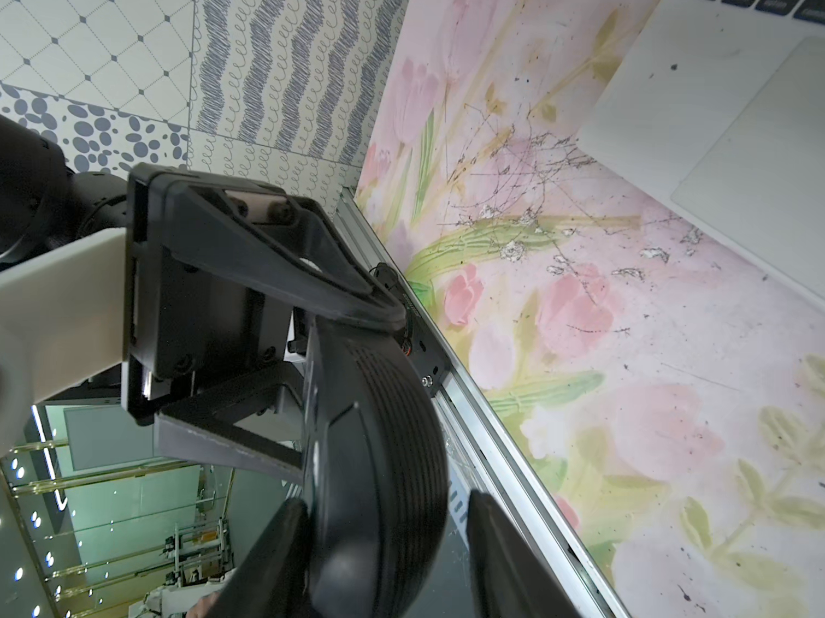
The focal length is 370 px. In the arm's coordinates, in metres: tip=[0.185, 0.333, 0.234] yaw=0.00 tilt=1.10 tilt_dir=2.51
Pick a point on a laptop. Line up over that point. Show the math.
Laptop: pixel (752, 118)
Spot straight below the gripper: (714, 420)
Offset right in the image ≈ 0.030 m
Offset up in the image ≈ 0.155 m
Image right, in the arm's axes = (cos(yaw), sin(yaw)) = (cos(0.00), sin(0.00)) = (1.000, 0.000)
Image up, in the arm's axes = (-sin(yaw), cos(yaw)) = (0.000, 1.000)
Move = offset right * image right + offset up * image up = 0.030 * (1.000, 0.000) + 0.155 * (0.000, 1.000) = (0.030, 0.155) m
Target = tip + move = (0.185, 0.333) + (0.030, 0.155) = (0.215, 0.488) m
Length of the move = sqrt(0.030^2 + 0.155^2) = 0.158 m
Lined up to begin with (within 0.02 m)? 0.158 >= 0.02, so no
